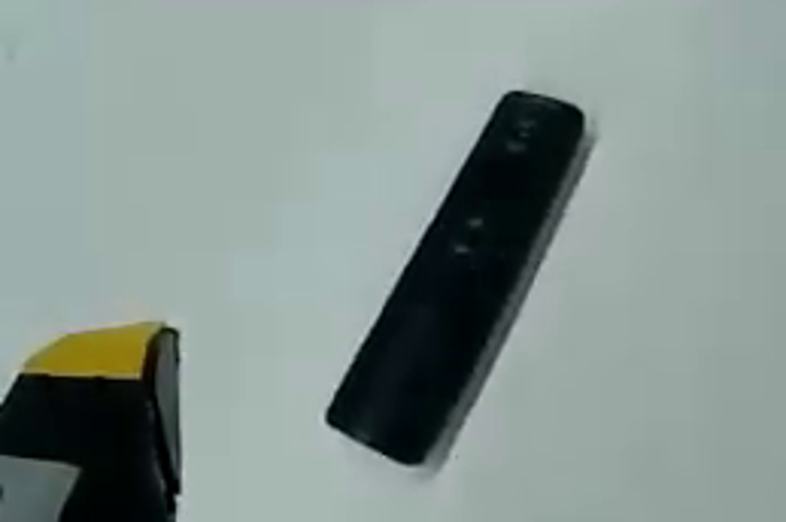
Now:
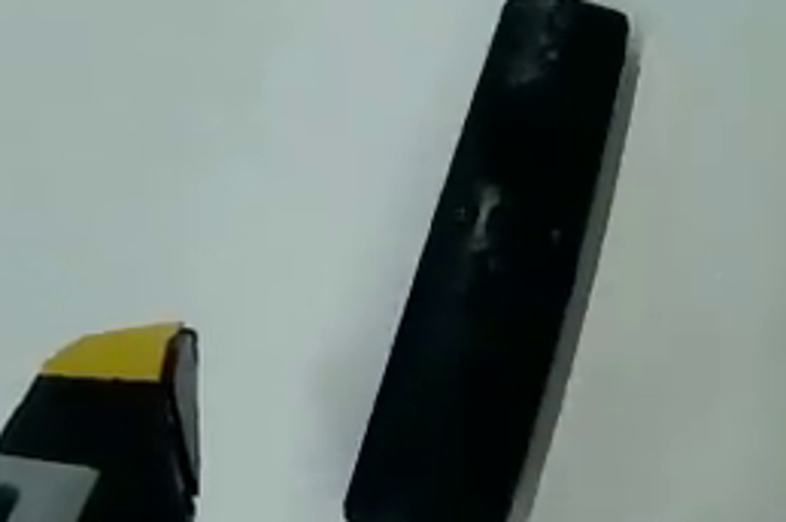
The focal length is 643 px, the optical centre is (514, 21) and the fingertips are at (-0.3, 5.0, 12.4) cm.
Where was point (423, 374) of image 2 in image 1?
[405, 330]
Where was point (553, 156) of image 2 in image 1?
[520, 200]
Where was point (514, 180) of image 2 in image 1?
[492, 212]
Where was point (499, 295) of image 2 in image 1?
[470, 286]
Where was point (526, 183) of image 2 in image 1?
[497, 215]
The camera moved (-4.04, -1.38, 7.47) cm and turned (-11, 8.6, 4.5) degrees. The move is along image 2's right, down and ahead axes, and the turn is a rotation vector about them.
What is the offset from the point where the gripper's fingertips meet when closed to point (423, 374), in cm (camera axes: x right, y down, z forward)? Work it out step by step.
In image 1: (405, 330)
Lens distortion: noticeable, but triangulation still works here
With the camera's turn undone = (405, 330) rotated by (11, -8.6, -4.5) degrees = (333, 208)
Shift in y = 208 − 374 = -166 px
Pixels from centre = 208 − 21 = 187 px
Depth = (focal length × move down − pixels from centre × move ahead) / shift = (643 × (-1.38) − 187 × 7.47) / (-166) = (-887.34 − 1396.89) / (-166) = -2284.23 / (-166) = 13.8 cm
Right of the camera ≈ -2.2 cm
Down from the camera ≈ 8.6 cm
From the fingertips = (right, down, depth) − fingertips = (-2.2, 8.6, 13.8) − (-0.3, 5.0, 12.4) = (-1.9, 3.6, 1.4) cm
If I closed now, would that point be between the fingertips? no
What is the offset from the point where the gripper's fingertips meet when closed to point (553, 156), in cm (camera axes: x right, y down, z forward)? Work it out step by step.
In image 1: (520, 200)
Lens distortion: small
With the camera's turn undone = (520, 200) rotated by (11, -8.6, -4.5) degrees = (433, 76)
Shift in x = 433 − 553 = -120 px
Pixels from centre = 433 − 514 = -81 px
Depth = (focal length × move right − pixels from centre × move ahead) / shift = (643 × (-4.04) − (-81) × 7.47) / (-120) = (-2597.72 − (-605.07)) / (-120) = -1992.65 / (-120) = 16.6 cm
Right of the camera = (x − centre x) × depth / focal length = (553 − 514) × 16.6 / 643 = 1.0 cm
Down from the camera = (y − centre y) × depth / focal length = (156 − 21) × 16.6 / 643 = 3.5 cm
From the fingertips = (right, down, depth) − fingertips = (1.0, 3.5, 16.6) − (-0.3, 5.0, 12.4) = (1.3, -1.5, 4.2) cm
If I closed now, would that point be between the fingertips? no
